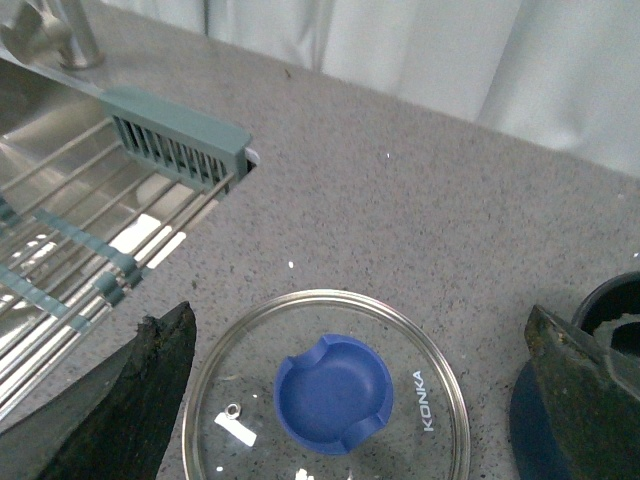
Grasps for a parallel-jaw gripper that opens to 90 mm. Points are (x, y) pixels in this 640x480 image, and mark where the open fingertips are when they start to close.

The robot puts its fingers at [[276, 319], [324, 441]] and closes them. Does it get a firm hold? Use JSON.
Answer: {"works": false, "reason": "finger_hits_object"}

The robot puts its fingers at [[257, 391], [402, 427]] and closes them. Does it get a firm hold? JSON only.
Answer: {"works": true}

